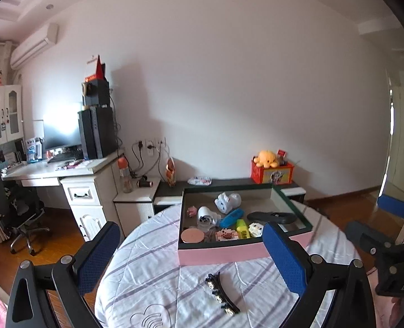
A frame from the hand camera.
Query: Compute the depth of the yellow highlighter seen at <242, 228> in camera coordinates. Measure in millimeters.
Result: About 364 mm.
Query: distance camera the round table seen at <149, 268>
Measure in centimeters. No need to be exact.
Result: About 27 cm.
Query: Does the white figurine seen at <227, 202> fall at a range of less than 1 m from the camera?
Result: Yes.
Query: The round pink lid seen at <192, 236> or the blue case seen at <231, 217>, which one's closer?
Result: The round pink lid.
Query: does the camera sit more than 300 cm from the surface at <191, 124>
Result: No.
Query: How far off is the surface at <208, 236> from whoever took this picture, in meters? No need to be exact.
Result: About 0.34 m.
